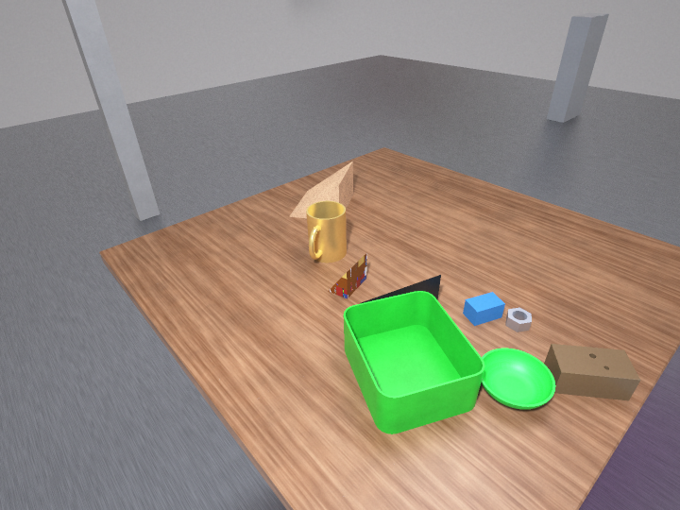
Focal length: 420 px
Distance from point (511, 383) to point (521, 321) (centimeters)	10.9
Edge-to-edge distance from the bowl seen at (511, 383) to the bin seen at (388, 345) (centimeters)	0.5
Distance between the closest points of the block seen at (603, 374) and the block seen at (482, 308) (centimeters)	9.4
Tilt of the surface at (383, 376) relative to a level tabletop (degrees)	0
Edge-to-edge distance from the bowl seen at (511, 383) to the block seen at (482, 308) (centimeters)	7.0
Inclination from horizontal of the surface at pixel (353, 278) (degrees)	90
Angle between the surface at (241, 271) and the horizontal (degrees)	0
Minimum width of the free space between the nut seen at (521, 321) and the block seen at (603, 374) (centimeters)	6.1
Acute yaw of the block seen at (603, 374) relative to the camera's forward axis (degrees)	80
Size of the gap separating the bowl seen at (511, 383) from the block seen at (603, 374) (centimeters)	0.5
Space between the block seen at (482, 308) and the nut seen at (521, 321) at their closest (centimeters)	0.6
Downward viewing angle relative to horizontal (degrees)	34
